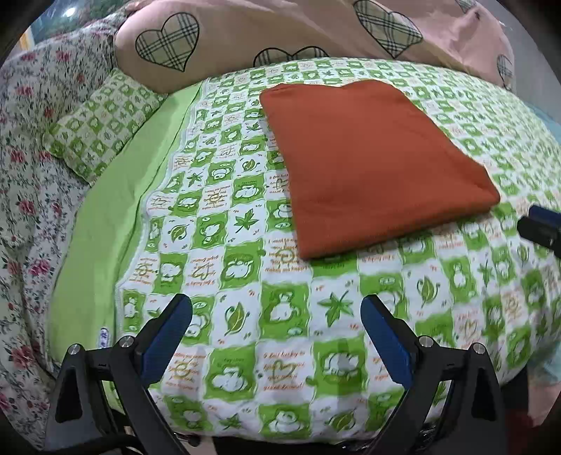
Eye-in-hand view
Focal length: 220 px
For pixel (x=142, y=149) and pixel (x=364, y=202), whose distance to the camera is larger? Tell me briefly.
Answer: My answer is pixel (x=142, y=149).
Guess how far the green-checked bedspread at (x=245, y=280) is from the lens. No need to be exact. Tell me briefly.
Answer: It's roughly 19 centimeters from the lens.
how far away is the folded rust-orange cloth at (x=372, y=165) from the camera in this shot
No need to be exact. Tell me briefly.
Answer: It's roughly 20 centimeters from the lens.
Depth reading at pixel (x=442, y=118)? No need to be exact. Tell me briefly.
Answer: It's roughly 28 centimeters from the lens.
